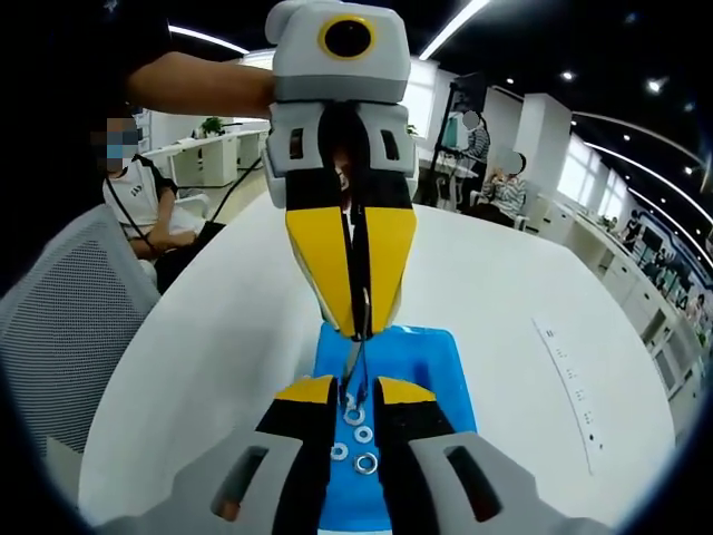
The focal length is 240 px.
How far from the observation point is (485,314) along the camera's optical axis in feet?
1.034

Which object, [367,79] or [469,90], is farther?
[469,90]

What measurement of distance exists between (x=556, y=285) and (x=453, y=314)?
14.83 inches

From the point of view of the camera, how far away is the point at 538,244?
2.104 feet

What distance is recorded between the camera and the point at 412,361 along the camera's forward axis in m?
0.228

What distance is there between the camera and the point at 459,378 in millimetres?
170

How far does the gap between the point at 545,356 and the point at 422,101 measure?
429.9cm

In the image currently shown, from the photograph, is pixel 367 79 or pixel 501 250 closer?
pixel 367 79

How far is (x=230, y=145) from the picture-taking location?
8.547ft

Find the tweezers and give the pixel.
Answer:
(360,354)

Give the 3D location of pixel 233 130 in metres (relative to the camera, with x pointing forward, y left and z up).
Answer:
(3.205, 2.217, 2.525)

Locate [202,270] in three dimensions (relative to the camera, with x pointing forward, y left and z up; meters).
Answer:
(0.301, 0.236, 0.004)

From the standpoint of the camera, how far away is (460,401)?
0.511 ft

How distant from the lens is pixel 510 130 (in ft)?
10.027

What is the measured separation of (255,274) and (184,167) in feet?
12.579

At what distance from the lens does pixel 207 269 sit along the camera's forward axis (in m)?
0.305

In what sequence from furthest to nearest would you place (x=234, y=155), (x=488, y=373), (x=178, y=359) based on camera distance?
(x=234, y=155), (x=488, y=373), (x=178, y=359)

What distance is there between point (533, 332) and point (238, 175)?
13.202 feet

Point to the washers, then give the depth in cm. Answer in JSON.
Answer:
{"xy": [363, 464], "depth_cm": 14.3}
